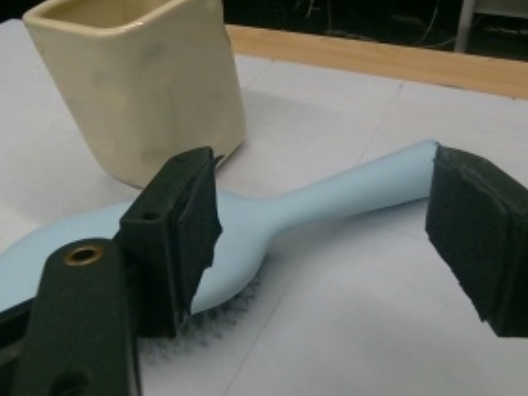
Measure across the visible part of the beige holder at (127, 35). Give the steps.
True size: about 9.0 cm
Edges: (67, 101), (227, 43)
Apparent size = sqrt((227 - 67)^2 + (101 - 43)^2) = 170 px
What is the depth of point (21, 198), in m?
0.263
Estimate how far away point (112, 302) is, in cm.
5.8
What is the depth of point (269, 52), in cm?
42.5
